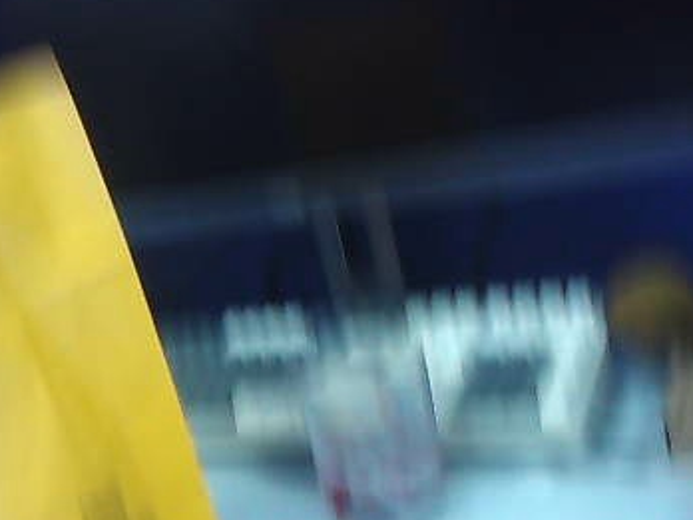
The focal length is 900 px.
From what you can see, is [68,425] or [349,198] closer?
[68,425]

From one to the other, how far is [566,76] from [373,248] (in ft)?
0.749

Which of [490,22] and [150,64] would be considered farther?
[150,64]

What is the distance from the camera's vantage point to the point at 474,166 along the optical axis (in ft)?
1.857

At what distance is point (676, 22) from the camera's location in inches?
19.79

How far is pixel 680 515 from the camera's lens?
498mm

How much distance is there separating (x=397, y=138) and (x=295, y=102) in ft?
0.237

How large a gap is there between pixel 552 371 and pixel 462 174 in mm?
143

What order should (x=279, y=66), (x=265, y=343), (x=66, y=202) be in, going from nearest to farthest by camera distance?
(x=66, y=202), (x=279, y=66), (x=265, y=343)

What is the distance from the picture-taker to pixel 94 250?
0.356 metres

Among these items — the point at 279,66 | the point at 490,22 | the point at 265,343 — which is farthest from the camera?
the point at 265,343

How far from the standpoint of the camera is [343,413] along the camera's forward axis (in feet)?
1.699

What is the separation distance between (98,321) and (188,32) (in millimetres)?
303

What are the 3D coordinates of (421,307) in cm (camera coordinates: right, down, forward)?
(6.1, 3.9, 73.7)

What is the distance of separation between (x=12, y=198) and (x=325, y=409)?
0.245m

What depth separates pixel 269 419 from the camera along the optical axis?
0.644 meters

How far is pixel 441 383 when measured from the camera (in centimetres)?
61.9

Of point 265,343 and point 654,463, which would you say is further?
point 265,343

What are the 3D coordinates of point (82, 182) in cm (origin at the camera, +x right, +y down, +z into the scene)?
(-10.3, -3.0, 35.2)

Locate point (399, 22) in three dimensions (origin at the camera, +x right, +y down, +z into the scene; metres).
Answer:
(0.032, -0.143, 0.553)

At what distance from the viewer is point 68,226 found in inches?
13.71

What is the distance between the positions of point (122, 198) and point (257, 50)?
16.0cm

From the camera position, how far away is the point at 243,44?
594 mm
